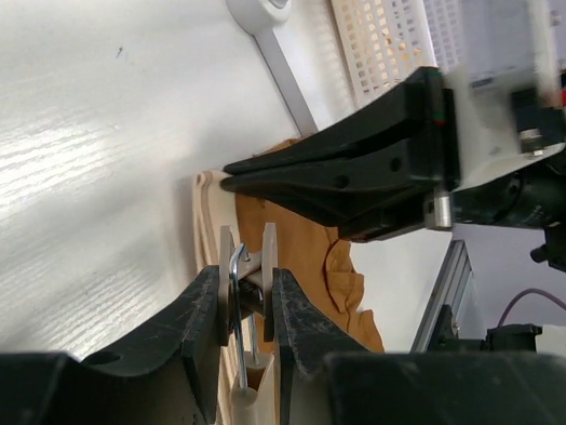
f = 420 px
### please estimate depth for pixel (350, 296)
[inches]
16.1

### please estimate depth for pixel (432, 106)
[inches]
7.9

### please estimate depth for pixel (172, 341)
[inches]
3.2

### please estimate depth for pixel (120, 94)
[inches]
9.4

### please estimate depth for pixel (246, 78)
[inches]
13.4

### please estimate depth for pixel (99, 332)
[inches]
8.1

